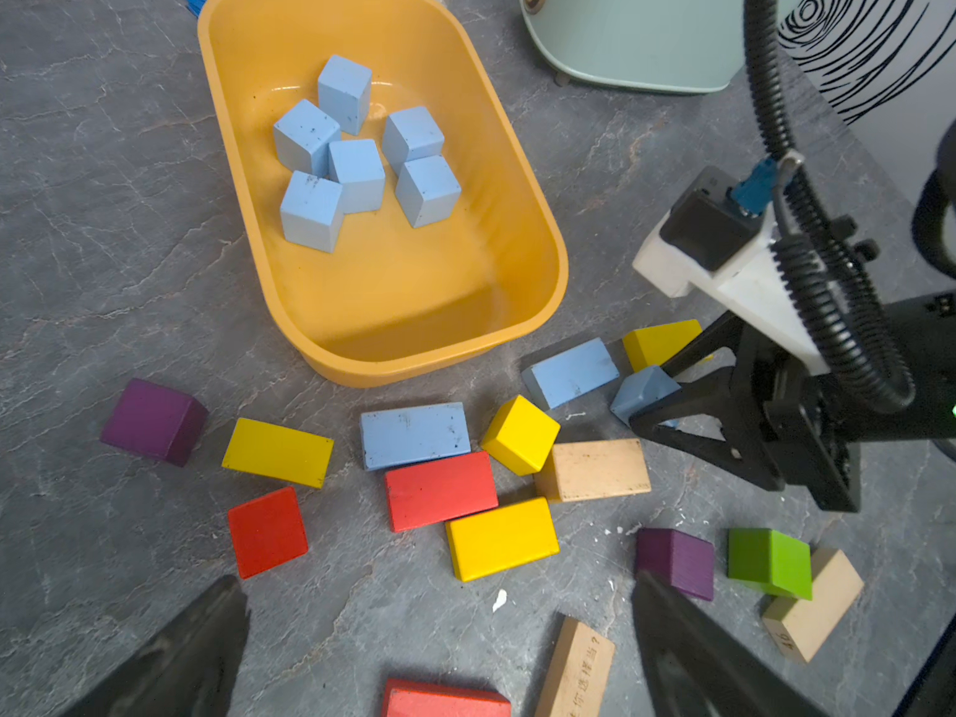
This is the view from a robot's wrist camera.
Okay, and how long is the red block near 439,491? I need it in m. Roughly is fine. -> 0.06
I'm curious how long the light-blue block near 411,434 is. I need it in m. Roughly is fine. -> 0.06
So which is further, the light-blue block near 411,434 or the yellow tray? -> yellow tray
